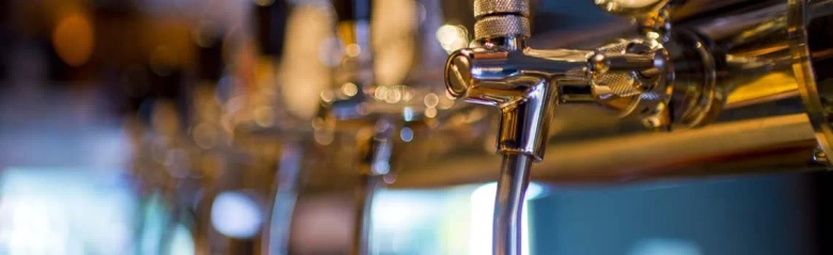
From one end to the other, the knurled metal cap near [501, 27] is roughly twenty-four millimetres.
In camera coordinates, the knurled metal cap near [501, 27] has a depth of six hundred thirty-eight millimetres.
